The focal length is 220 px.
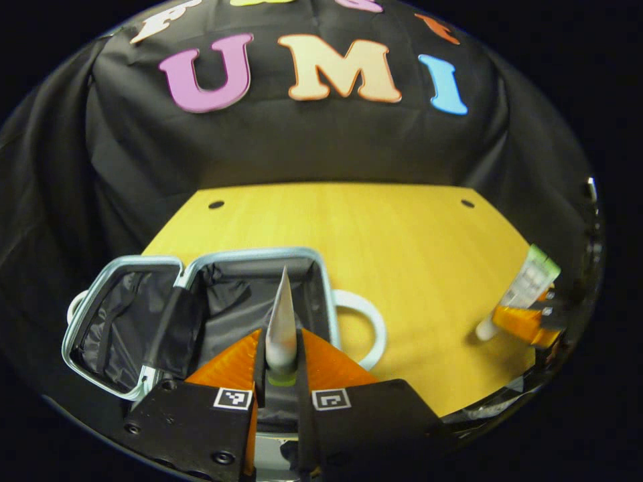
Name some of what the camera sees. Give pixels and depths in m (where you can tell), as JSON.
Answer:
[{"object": "green-ended tube", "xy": [530, 280]}, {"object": "pale blue suitcase", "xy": [325, 282], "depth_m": 0.279}, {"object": "silvery tube", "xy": [282, 320]}]

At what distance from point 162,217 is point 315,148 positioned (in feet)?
2.228

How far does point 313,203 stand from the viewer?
1.940 ft

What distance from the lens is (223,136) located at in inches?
20.97

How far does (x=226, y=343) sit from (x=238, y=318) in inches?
1.86

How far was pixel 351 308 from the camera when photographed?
0.945 ft

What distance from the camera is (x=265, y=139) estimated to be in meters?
0.561

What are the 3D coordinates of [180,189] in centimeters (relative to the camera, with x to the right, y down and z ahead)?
(-51.4, -22.4, 65.0)

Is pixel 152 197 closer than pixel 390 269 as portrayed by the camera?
No

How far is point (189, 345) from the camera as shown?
217 millimetres

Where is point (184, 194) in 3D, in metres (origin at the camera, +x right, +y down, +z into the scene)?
(-0.505, -0.206, 0.668)

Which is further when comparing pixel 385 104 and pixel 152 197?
pixel 152 197

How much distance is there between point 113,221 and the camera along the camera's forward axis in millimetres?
553

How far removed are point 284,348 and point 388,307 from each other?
26.7 cm

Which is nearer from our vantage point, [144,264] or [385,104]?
[144,264]

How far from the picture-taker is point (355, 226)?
0.504 meters

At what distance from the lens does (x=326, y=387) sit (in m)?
0.073

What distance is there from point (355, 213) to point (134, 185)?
0.809 m
